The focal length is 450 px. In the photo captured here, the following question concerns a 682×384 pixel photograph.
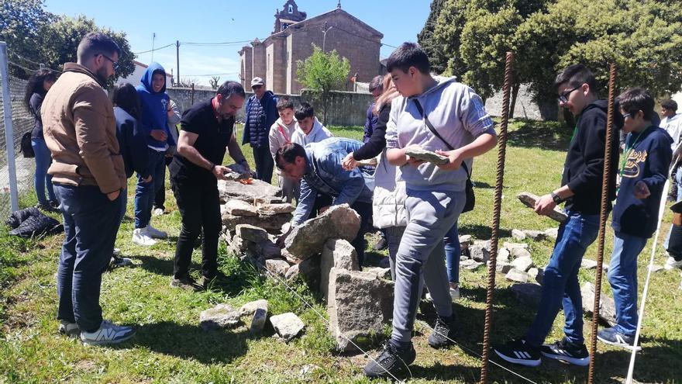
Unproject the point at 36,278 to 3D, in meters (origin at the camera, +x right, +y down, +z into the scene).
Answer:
(-2.90, 0.83, 4.31)

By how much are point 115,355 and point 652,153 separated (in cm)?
414

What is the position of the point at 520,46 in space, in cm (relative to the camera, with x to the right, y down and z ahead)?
(713, -576, 1795)

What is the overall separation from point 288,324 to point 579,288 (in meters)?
2.13

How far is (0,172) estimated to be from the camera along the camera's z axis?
7480 mm

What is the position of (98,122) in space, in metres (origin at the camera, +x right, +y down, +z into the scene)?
(-1.59, -0.45, 2.96)

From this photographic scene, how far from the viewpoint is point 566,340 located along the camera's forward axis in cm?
320

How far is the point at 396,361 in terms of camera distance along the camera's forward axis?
9.41 ft

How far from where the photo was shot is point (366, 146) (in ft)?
11.7

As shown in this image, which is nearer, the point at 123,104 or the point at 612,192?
the point at 612,192

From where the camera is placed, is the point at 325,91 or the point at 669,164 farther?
the point at 325,91

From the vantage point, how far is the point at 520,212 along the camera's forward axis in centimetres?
770

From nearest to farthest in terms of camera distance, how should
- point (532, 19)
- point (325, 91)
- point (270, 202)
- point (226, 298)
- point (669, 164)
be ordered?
point (669, 164)
point (226, 298)
point (270, 202)
point (532, 19)
point (325, 91)

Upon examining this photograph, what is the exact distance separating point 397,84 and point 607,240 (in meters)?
4.91

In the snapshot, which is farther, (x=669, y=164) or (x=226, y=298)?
(x=226, y=298)

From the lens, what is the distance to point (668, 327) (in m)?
3.78

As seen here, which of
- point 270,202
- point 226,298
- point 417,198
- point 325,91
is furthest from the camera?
point 325,91

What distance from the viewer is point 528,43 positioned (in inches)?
703

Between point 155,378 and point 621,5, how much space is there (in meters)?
22.4

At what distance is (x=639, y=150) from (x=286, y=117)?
4.19m

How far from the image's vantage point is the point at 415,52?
281 cm

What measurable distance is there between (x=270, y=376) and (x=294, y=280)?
121cm

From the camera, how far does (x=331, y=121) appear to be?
24531mm
